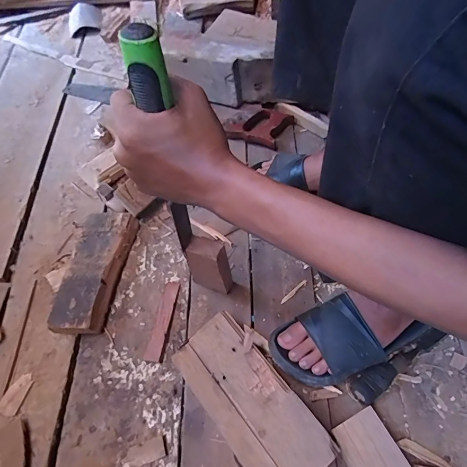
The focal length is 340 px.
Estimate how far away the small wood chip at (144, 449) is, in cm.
47.4
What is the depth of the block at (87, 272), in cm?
60.1
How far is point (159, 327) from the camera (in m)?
0.560
